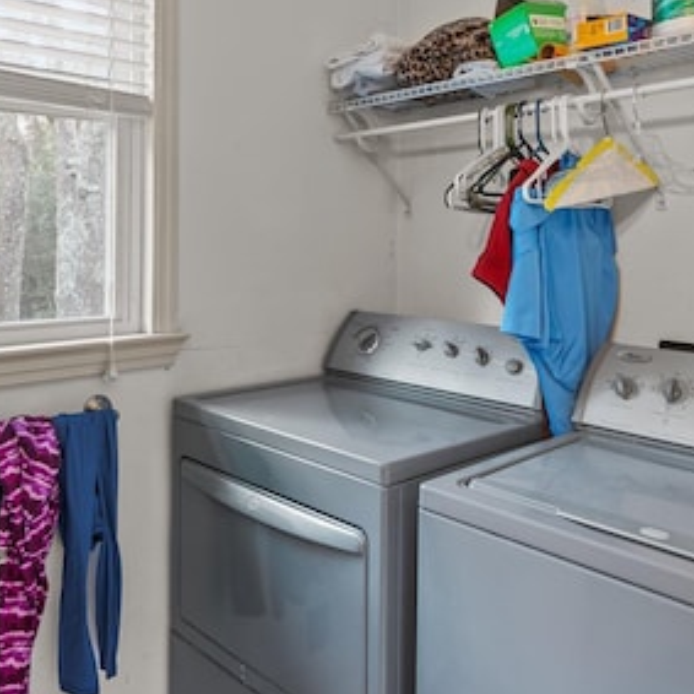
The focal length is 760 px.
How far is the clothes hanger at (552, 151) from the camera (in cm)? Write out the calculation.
Edges: (557, 96), (546, 207)
Physical size ≈ 24.4 cm
Apparent size = √((557 − 546)² + (207 − 96)²) = 112 px
Depth = focal length × physical size ÷ apparent size = 760 × 24.4 ÷ 112 = 165.6 cm
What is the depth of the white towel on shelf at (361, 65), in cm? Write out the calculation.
Edges: (326, 74), (405, 48)
Physical size ≈ 22.7 cm
Apparent size = √((405 − 326)² + (74 − 48)²) = 83 px
Depth = focal length × physical size ÷ apparent size = 760 × 22.7 ÷ 83 = 207.9 cm
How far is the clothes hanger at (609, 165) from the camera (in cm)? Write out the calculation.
Edges: (551, 211), (625, 138)
Physical size ≈ 21.7 cm
Apparent size = √((625 − 551)² + (211 − 138)²) = 104 px
Depth = focal length × physical size ÷ apparent size = 760 × 21.7 ÷ 104 = 158.6 cm
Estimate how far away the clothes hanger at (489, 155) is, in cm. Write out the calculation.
Edges: (511, 105), (464, 211)
Physical size ≈ 28.5 cm
Apparent size = √((511 − 464)² + (211 − 105)²) = 116 px
Depth = focal length × physical size ÷ apparent size = 760 × 28.5 ÷ 116 = 186.7 cm
